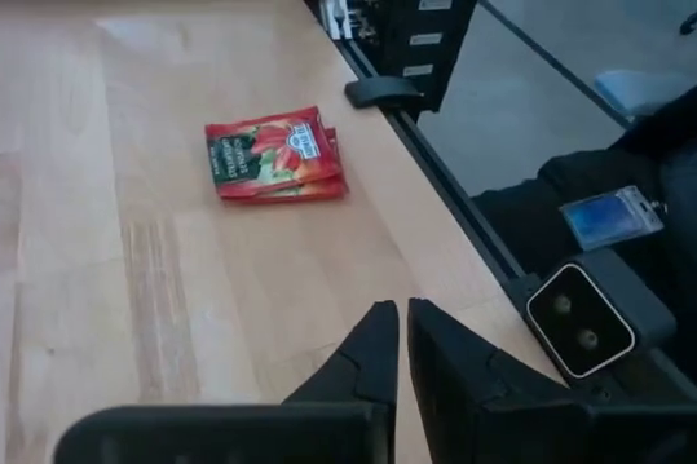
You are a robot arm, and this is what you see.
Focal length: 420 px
The red tea sachet seen at 270,150 measures 0.072 m across.
Relative to the camera, the red tea sachet seen at 270,150 sits at a depth of 0.258 m.
